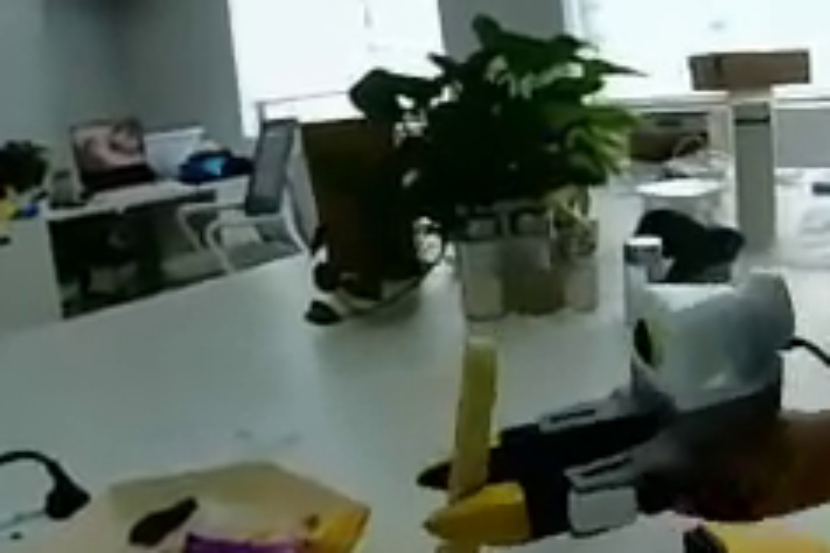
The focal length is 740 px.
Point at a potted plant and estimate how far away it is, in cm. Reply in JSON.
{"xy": [506, 138], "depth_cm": 90.2}
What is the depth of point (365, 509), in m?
0.42
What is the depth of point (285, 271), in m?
1.26
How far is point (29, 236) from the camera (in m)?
2.66
